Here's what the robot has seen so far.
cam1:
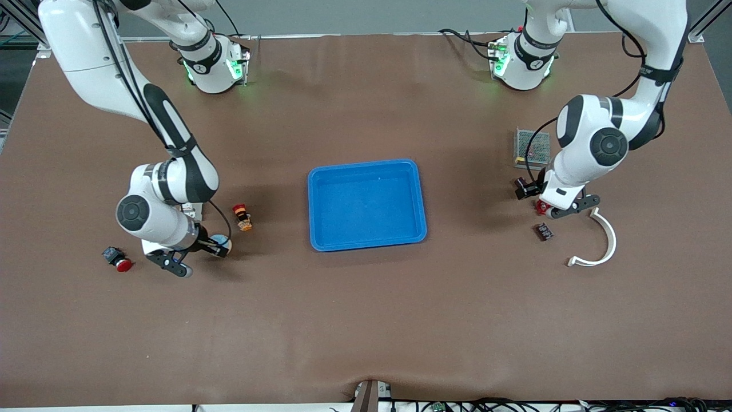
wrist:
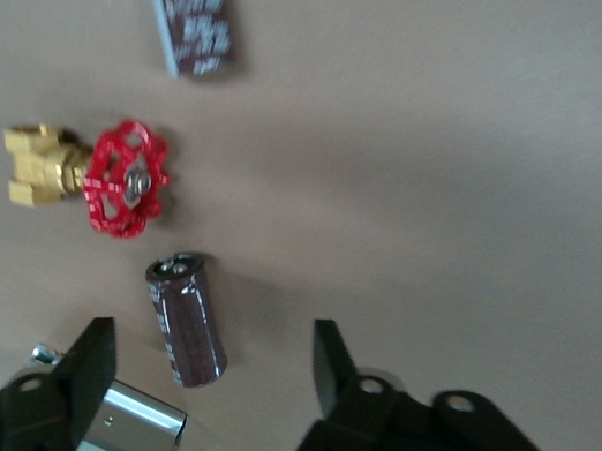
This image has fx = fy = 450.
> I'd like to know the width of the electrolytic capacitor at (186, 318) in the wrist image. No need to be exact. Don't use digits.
three centimetres
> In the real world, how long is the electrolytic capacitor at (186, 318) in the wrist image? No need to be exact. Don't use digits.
seven centimetres
